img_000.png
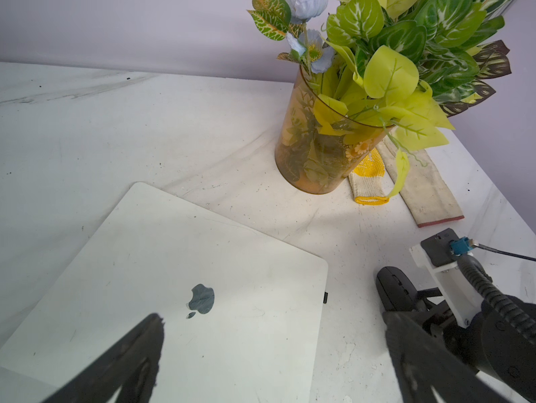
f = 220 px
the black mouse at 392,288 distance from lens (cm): 33.1
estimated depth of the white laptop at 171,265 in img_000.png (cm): 29.3
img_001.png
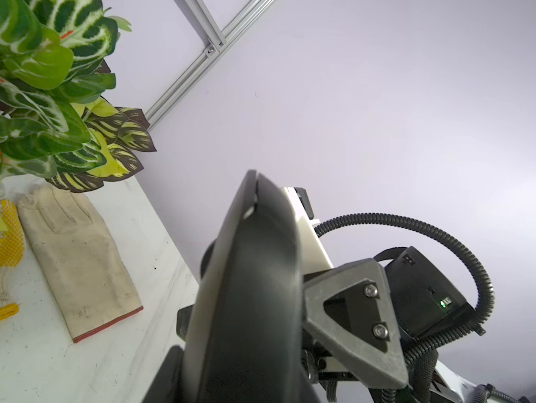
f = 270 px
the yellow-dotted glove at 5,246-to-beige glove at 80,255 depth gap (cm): 8.4
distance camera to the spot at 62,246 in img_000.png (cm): 28.7
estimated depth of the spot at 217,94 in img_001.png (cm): 72.8
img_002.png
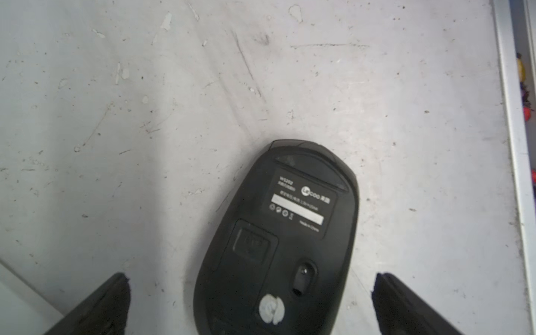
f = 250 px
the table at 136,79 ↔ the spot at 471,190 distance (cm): 19.2
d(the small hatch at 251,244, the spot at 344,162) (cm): 6.5
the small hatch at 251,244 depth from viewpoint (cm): 11.3
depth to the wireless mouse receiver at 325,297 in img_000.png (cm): 31.8
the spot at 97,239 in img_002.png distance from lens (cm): 13.7
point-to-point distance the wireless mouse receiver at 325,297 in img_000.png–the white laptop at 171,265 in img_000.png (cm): 21.1
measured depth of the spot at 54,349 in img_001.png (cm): 29.5
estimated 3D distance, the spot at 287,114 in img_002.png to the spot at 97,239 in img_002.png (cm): 12.2
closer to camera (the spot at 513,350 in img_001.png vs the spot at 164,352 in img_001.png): spot at 164,352 in img_001.png
